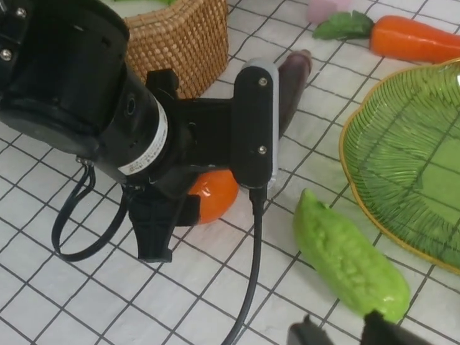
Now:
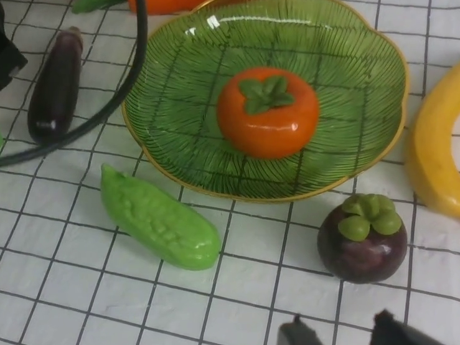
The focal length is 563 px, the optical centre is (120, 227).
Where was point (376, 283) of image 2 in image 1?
out of view
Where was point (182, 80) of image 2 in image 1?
[407, 130]
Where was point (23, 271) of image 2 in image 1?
[194, 266]
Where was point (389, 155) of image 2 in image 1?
out of view
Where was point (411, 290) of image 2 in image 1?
out of view
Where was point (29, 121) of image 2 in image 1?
hidden
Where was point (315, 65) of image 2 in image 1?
out of view
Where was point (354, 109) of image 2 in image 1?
out of view
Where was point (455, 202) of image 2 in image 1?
out of view
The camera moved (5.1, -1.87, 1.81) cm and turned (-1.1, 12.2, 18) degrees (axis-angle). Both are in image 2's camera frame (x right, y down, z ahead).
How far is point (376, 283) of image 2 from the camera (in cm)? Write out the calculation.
Match in image 1: out of view, so can't triangulate
Depth by eye ≈ 44.6 cm
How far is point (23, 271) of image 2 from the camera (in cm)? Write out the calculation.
Match in image 1: (194, 266)
Lens distortion: small
Corrected for the turn = (194, 266) rotated by (1.1, -12.2, -18) degrees = (82, 249)
Disparity in x = 82 − 23 = 59 px
Pixels from centre = 82 − 120 = -38 px
Depth = (focal length × move right − pixels from centre × move ahead) / disparity = (563 × 5.1 − (-38) × 1.81) / 59 = (2871.3 − (-68.78)) / 59 = 2940.08 / 59 = 49.8 cm
